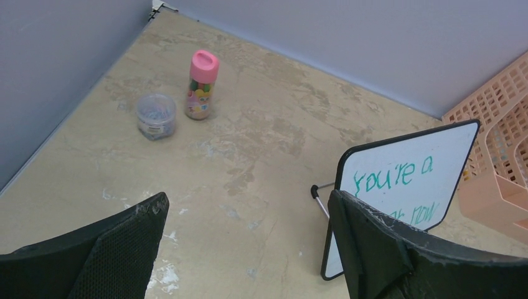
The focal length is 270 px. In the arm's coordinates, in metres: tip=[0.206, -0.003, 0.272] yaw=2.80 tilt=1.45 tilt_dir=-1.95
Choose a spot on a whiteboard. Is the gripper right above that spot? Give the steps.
Whiteboard: pixel (400, 171)
Going straight down, the gripper lands at: (199, 280)
Gap right in the image ≈ 0.234 m
Gap up in the image ≈ 0.124 m
Image right, in the arm's axes = (cos(yaw), sin(yaw)) = (cos(2.80), sin(2.80)) = (-0.942, 0.335)
Image up, in the arm's axes = (-sin(yaw), cos(yaw)) = (-0.335, -0.942)
Move = gap right × image right + gap up × image up = 0.234 × (-0.942, 0.335) + 0.124 × (-0.335, -0.942) = (-0.262, -0.038) m
Goal = tip + move = (0.206, -0.003) + (-0.262, -0.038) = (-0.056, -0.041) m
Length of the move = √((-0.262)² + (-0.038)²) = 0.265 m
Lined up (within 0.02 m)? 0.265 ≥ 0.02, so no
